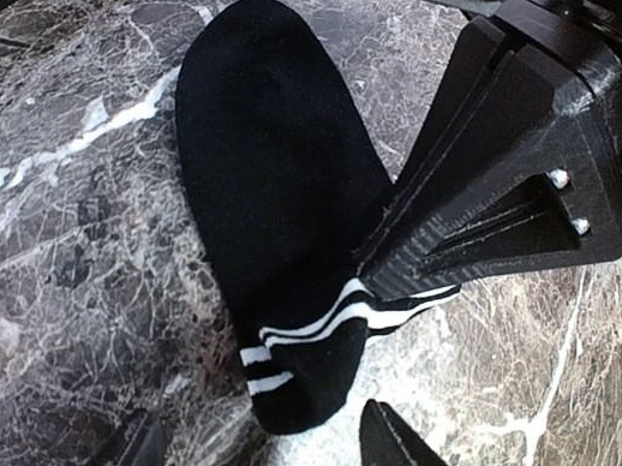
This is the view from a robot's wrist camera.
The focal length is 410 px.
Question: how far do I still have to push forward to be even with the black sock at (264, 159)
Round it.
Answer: That'd be 3 in.

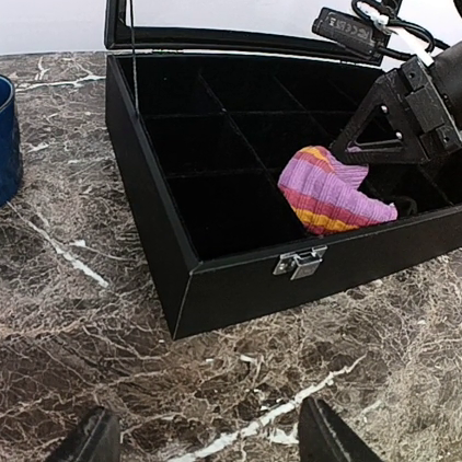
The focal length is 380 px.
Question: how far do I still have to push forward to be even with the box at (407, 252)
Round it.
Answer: That'd be 7 in.

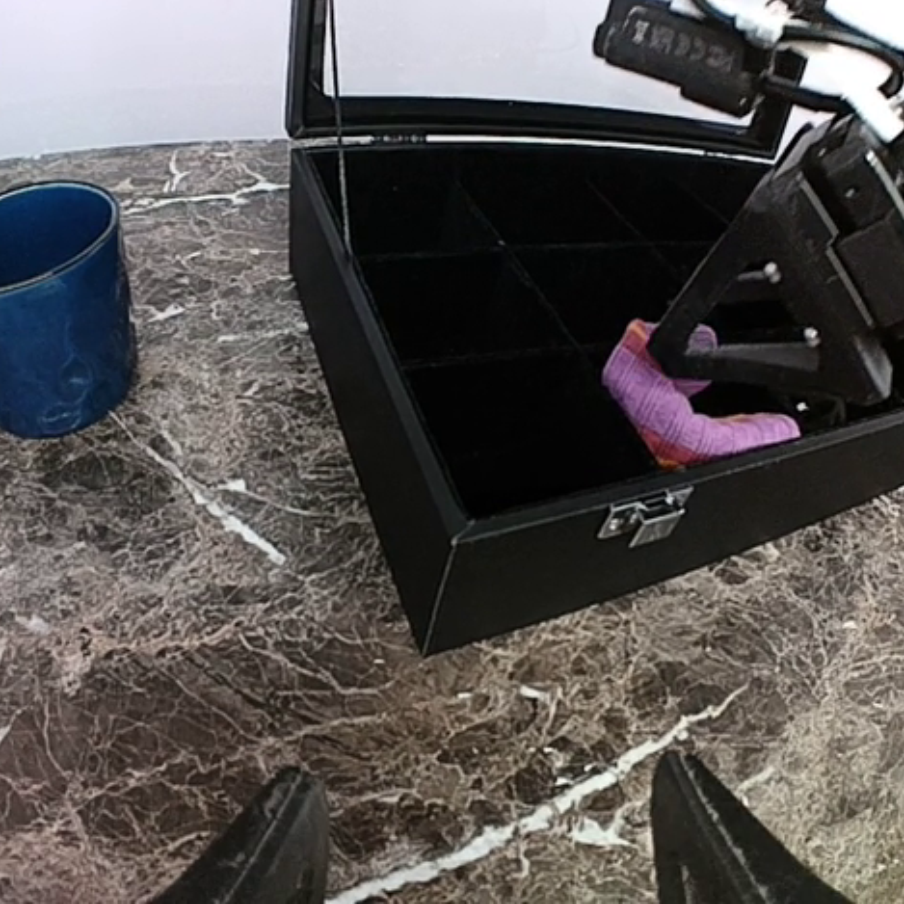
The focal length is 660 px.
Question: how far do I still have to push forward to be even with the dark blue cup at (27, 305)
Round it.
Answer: That'd be 5 in.

